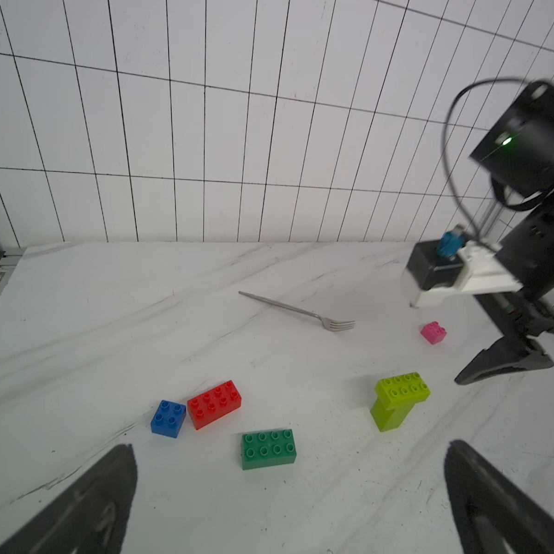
Input: Should the TCP slide left or right to align with the dark green brick seen at x=267, y=448?
Output: Left
Input: How far forward until the jaws are level with the dark green brick seen at x=267, y=448?
Output: 17.5 centimetres
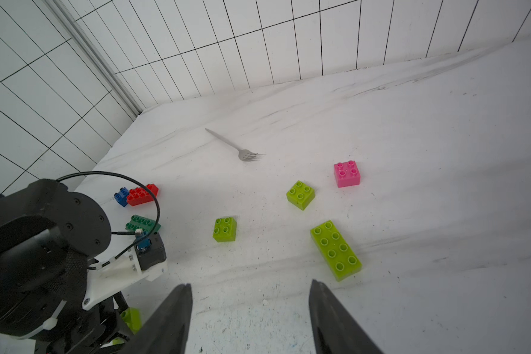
Input: Should the TCP slide left or right to align with the pink brick seen at x=347, y=174?
Output: Right
Input: How far forward until the jaws are level with the dark green brick seen at x=142, y=223?
Output: 25.0 centimetres
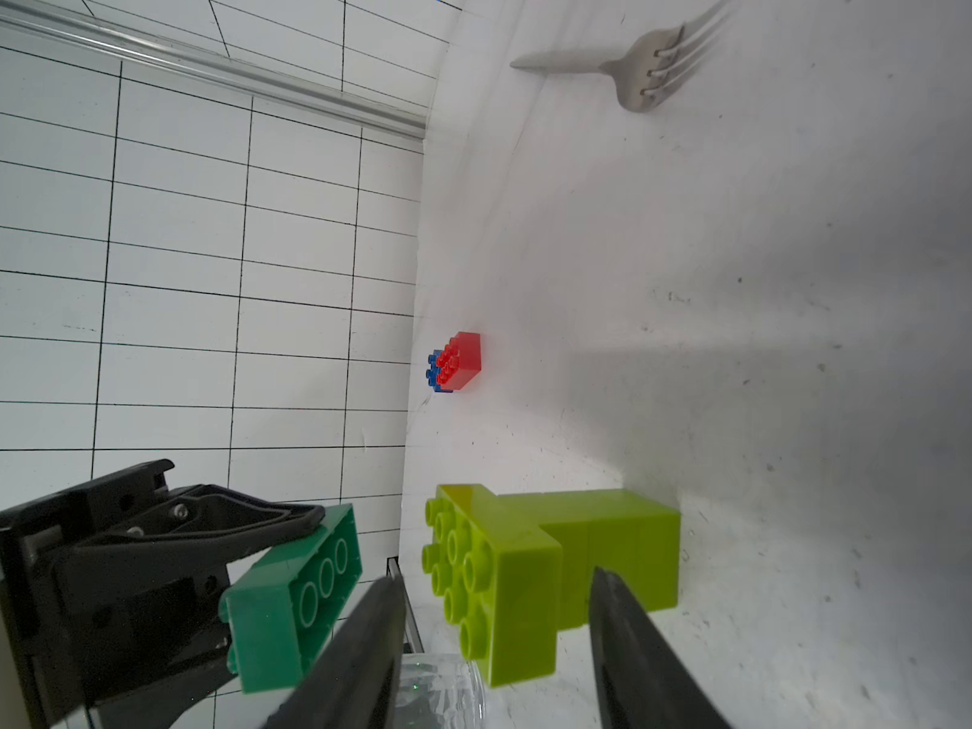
Input: Should the TCP slide left or right to align with the red brick seen at x=462, y=359?
Output: Left
Input: How far forward until the jaws are level with the red brick seen at x=462, y=359?
Output: 24.5 centimetres
